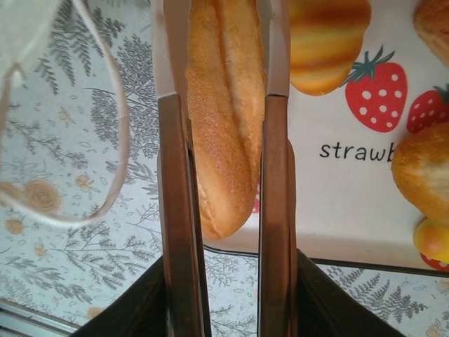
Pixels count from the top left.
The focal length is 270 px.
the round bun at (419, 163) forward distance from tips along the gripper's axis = 10cm.
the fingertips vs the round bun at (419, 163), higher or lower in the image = Lower.
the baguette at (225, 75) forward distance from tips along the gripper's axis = 11cm.
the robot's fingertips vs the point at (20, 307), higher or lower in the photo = Higher.
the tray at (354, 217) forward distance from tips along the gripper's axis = 13cm.
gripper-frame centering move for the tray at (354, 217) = Right: 12cm / down: 8cm.
